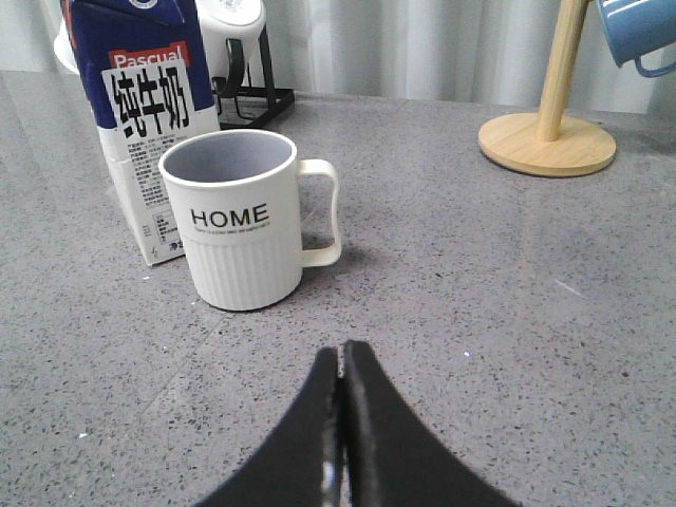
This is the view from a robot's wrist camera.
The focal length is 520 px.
Q: how far apart the spot at 635,89 and the spot at 129,47
Report lengths in millimetres. A rough figure will do.
A: approx. 566 mm
Q: Can you tell how much farther the camera is from the spot at 385,88 than from the spot at 129,47? Report lengths in millimetres. A rough figure will do.
A: approx. 402 mm
Q: The spot at 561,449 or the spot at 280,305, farther from camera?
A: the spot at 280,305
Q: Which has the larger distance to the camera, the spot at 156,374 or the spot at 635,89?
A: the spot at 635,89
Q: Between the spot at 156,374 and the spot at 561,449, what's the distance? Report lengths in millimetres. A rough figure will do.
A: approx. 218 mm
Q: From the camera, how far is the spot at 113,192? Report lengths in millimetres. A rough figure will do.
A: approx. 500 mm
Q: Please estimate how far the spot at 280,305 lies from the spot at 113,192. Report lengths in millimetres. A rough figure will do.
A: approx. 250 mm
